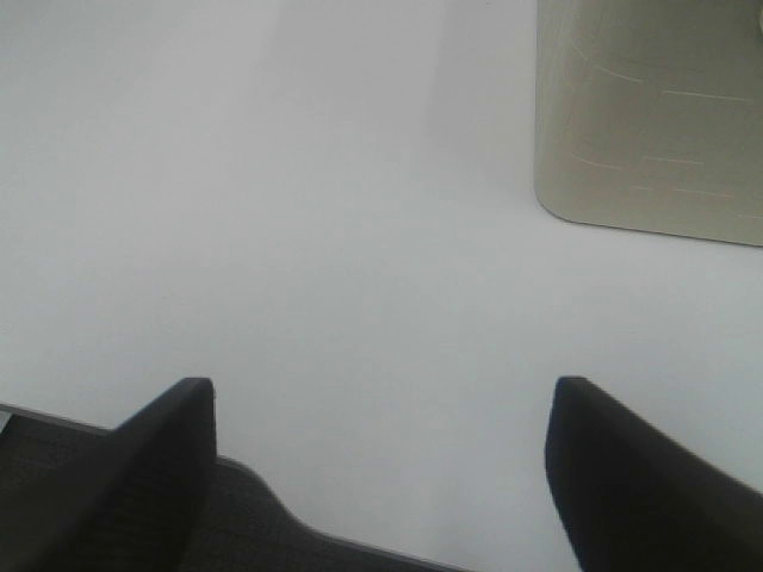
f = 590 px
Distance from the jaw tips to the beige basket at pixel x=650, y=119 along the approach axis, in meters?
Roughly 0.233 m.
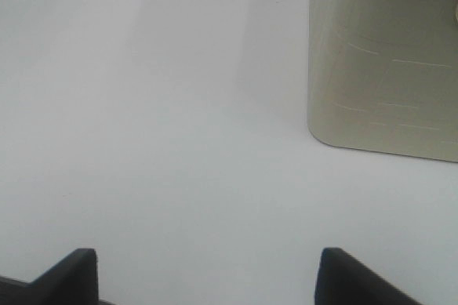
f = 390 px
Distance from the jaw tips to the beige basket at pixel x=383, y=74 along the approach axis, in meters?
Roughly 0.231 m.
